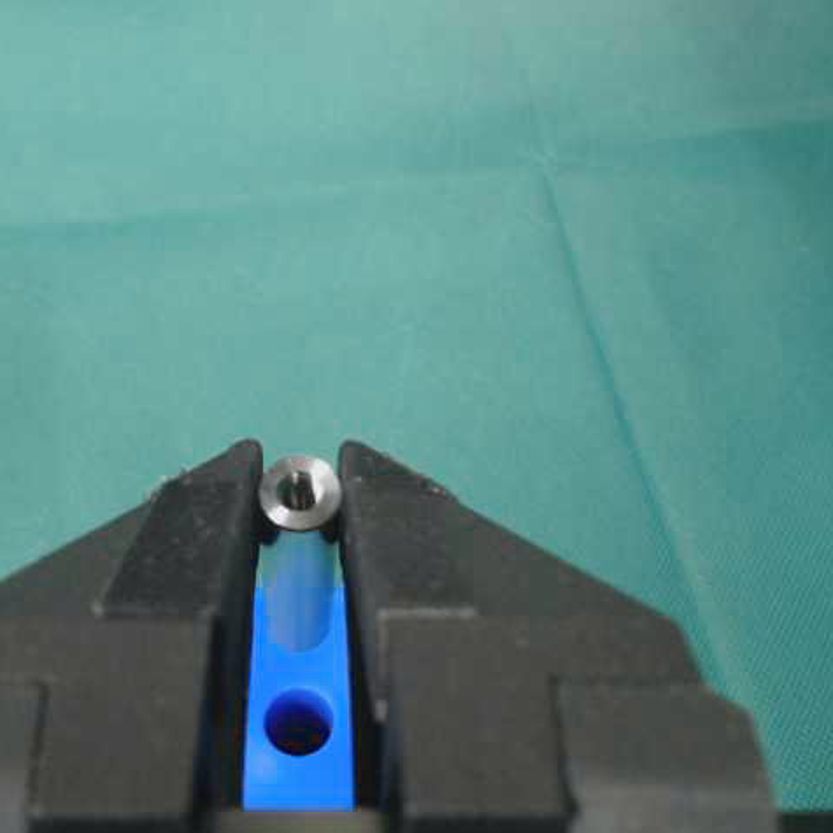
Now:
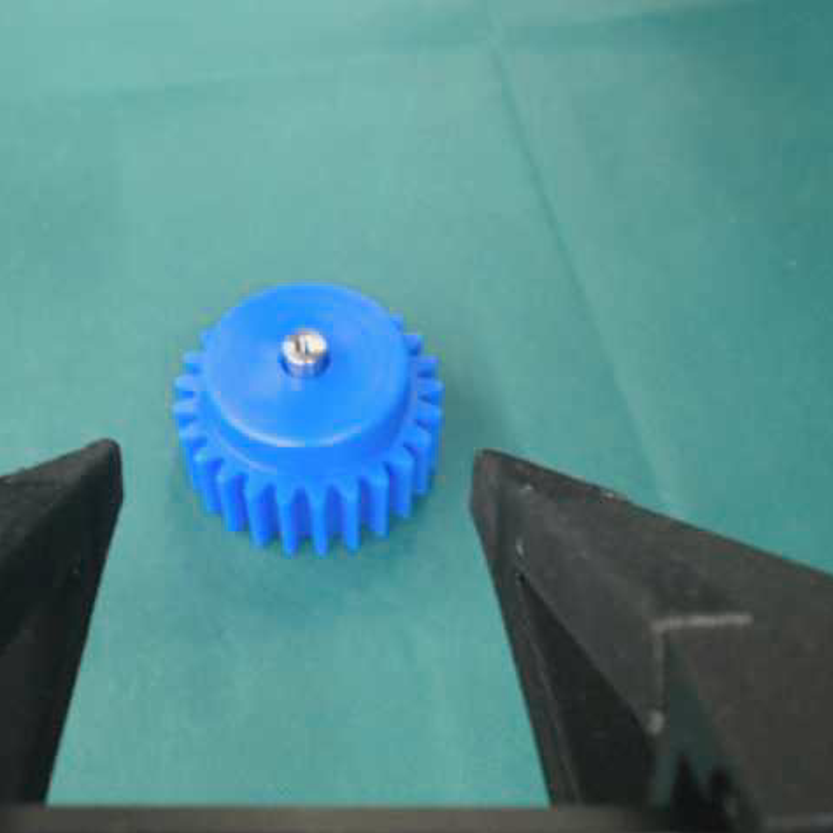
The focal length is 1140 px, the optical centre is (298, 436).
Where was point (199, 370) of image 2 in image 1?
hidden
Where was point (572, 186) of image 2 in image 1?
[652, 381]
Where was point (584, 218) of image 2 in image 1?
[669, 430]
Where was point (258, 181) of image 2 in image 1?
[240, 363]
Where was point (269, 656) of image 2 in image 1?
out of view
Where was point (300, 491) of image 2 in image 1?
out of view
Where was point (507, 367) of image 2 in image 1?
hidden
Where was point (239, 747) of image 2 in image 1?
out of view
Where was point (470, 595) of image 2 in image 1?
out of view
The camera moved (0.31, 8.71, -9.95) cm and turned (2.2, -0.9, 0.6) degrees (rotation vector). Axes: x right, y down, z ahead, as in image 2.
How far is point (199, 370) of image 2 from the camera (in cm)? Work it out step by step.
Same point in image 1: hidden, so can't triangulate
Depth by eye ≈ 33.8 cm
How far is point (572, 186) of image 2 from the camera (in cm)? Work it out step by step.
Same point in image 1: (652, 381)
Lens distortion: small
Without the rotation = (652, 381) rotated by (-2.2, 0.9, -0.6) degrees = (671, 421)
Parallax in y = 421 - 186 = 235 px
Pixels from centre = 421 - 436 = -15 px
Depth = (focal length · move down - pixels from centre · move ahead) / parallax = (1140 · 8.71 - (-15) · (-9.95)) / 235 = (9929.4 - 149.25) / 235 = 9780.15 / 235 = 41.6 cm
